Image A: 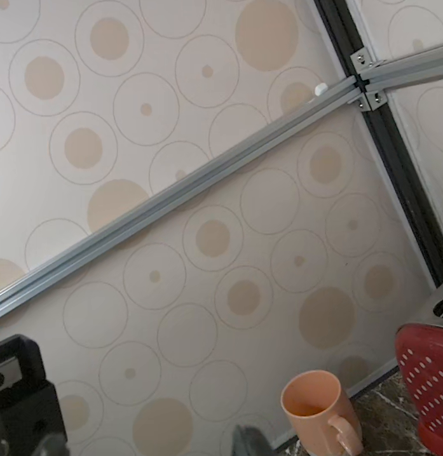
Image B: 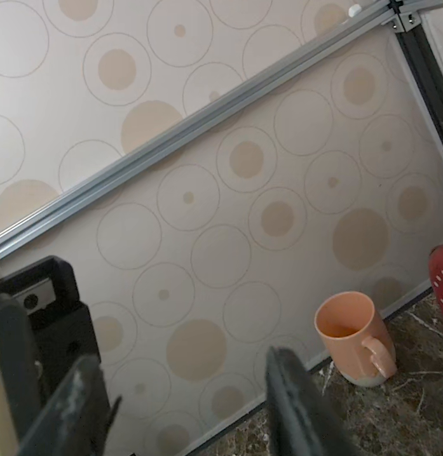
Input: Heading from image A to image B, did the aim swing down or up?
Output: down
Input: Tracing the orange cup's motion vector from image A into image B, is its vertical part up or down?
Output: up
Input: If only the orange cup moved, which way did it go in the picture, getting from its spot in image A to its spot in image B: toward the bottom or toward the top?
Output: toward the top
